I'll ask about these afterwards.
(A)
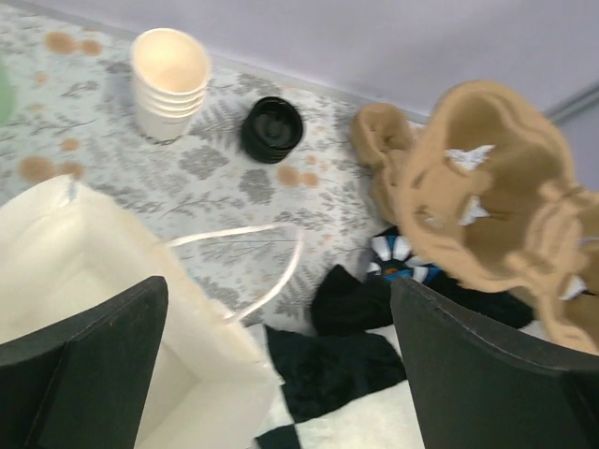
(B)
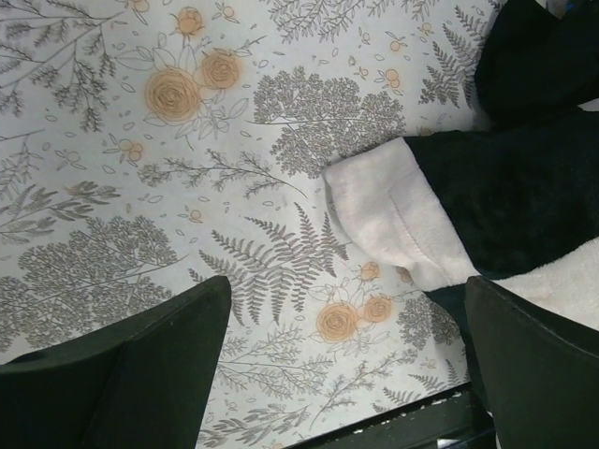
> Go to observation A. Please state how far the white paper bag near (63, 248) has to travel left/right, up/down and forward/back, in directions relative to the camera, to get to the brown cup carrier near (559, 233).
14.6 inches right, 0.6 inches up, 5.7 inches back.
